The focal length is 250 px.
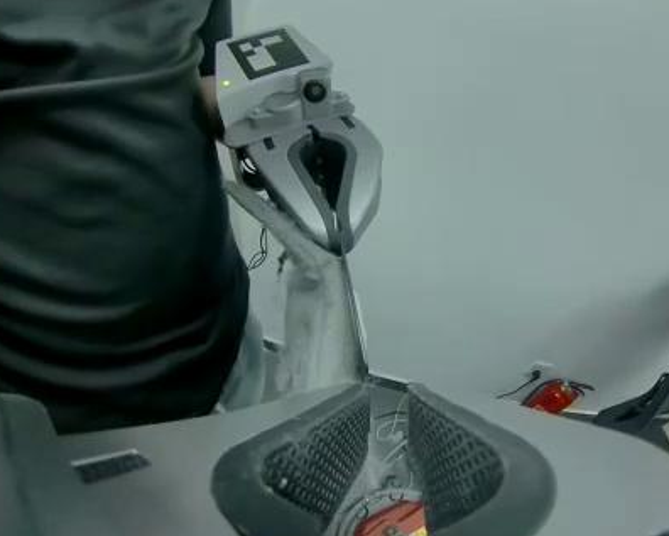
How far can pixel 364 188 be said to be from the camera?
154mm

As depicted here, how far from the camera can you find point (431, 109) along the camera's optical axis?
1.589 feet

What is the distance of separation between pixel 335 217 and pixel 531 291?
2.620 feet

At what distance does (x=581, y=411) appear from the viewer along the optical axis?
2.800 ft

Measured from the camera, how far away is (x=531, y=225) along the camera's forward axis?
0.55m

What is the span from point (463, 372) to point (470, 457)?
1100mm

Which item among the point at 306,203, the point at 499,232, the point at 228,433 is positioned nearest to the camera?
the point at 228,433

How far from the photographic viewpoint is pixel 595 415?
83.5cm

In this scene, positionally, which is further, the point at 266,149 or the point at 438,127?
the point at 438,127

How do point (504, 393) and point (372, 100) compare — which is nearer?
point (372, 100)

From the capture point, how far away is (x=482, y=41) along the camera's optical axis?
0.36m

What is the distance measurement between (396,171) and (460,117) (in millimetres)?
205

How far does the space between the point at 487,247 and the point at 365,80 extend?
542 millimetres

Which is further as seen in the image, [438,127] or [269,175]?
[438,127]

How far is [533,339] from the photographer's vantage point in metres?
0.74

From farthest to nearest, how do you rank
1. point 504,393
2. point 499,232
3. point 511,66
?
1. point 504,393
2. point 499,232
3. point 511,66

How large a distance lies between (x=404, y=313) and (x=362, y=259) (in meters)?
0.26

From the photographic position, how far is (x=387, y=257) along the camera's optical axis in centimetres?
76.9

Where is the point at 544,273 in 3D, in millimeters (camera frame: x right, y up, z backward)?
(623, -19, -601)

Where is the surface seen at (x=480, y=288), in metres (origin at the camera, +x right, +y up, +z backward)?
(0.454, -0.067, -0.711)

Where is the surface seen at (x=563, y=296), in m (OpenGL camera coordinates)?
(0.726, -0.100, -0.613)

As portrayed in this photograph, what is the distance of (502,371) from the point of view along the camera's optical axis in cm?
87.7

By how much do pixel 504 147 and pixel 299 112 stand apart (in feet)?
1.75
